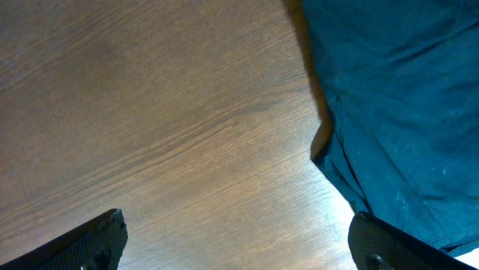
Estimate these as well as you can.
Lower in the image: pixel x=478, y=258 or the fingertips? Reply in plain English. Pixel x=478, y=258 is lower in the image.
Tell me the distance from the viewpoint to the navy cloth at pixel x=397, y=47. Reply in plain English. The distance from the camera to the navy cloth at pixel x=397, y=47 is 26.4 centimeters.
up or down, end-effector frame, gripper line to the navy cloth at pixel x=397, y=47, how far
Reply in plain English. Relative to where the jaws point in the wrist view, the navy cloth at pixel x=397, y=47 is 4.8 centimeters up.
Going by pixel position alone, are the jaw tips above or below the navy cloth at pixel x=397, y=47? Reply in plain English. In the picture, the jaw tips are below the navy cloth at pixel x=397, y=47.
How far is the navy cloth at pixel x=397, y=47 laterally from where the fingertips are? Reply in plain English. The sideways correction needed to align the end effector with the navy cloth at pixel x=397, y=47 is 17.4 centimeters right.
